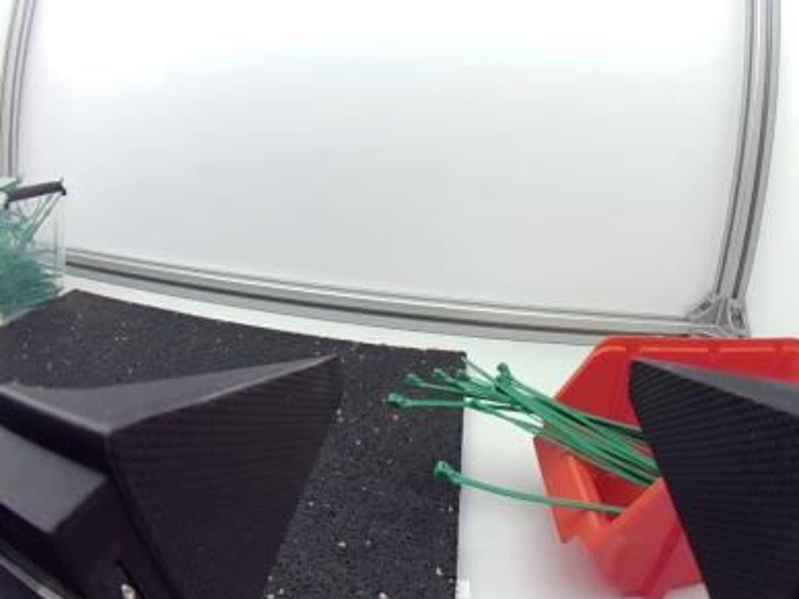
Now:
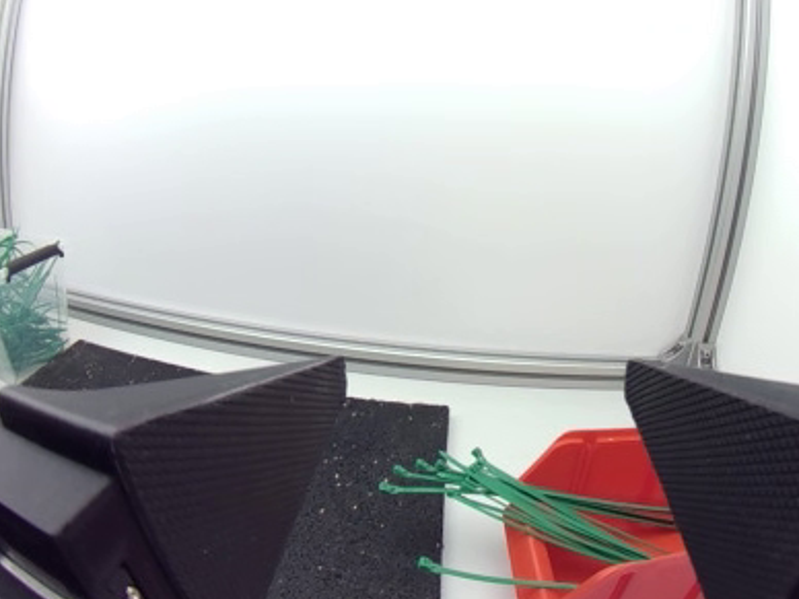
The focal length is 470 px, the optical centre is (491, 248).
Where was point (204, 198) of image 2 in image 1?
[216, 144]
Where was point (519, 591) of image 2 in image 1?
[559, 517]
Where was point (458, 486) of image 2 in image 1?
[482, 400]
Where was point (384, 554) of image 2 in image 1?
[389, 491]
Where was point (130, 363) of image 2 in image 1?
[124, 308]
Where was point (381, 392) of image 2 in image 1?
[393, 339]
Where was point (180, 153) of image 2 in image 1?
[194, 99]
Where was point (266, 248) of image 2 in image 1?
[276, 193]
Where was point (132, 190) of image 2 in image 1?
[142, 139]
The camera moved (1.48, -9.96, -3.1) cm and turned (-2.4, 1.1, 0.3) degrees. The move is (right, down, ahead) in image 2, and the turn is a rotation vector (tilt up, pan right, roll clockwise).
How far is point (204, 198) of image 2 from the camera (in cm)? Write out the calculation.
Same point in image 1: (216, 144)
Lens distortion: too large to triangulate
Depth ≈ 60.3 cm
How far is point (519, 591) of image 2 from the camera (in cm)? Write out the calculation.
Same point in image 1: (559, 517)
Lens distortion: too large to triangulate
Depth ≈ 26.5 cm
